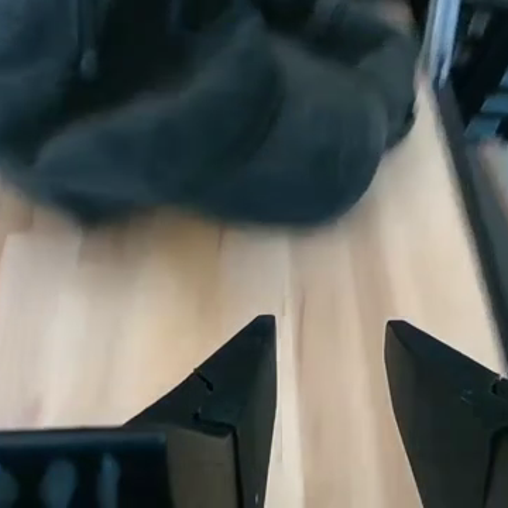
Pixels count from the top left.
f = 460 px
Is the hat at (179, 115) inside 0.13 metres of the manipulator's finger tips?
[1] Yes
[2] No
2
